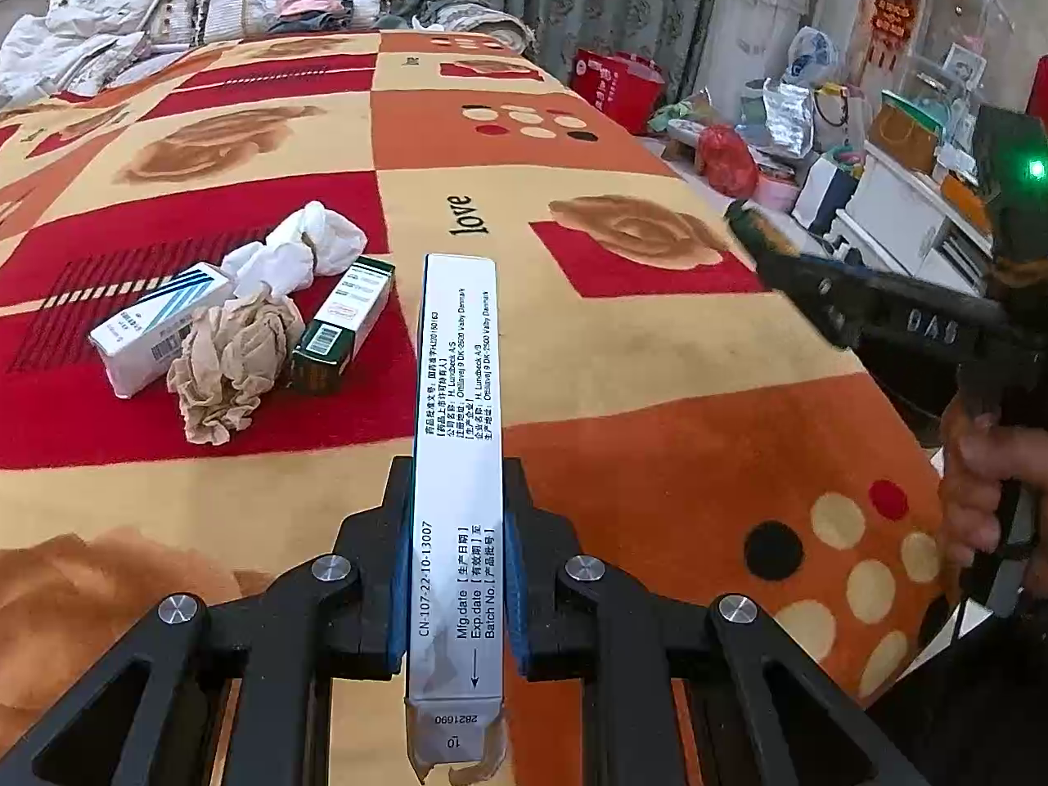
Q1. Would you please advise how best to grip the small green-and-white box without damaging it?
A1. Gently, by its two long sides.

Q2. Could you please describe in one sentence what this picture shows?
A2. A black gripper holds a long white carton above a colourful patterned blanket, with small boxes and crumpled paper lying nearby and a cluttered room behind.

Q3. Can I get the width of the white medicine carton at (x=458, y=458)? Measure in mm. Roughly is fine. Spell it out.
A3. eighteen millimetres

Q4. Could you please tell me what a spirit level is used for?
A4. Checking whether a surface is level.

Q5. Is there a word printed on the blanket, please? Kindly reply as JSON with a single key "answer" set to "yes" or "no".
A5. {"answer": "yes"}

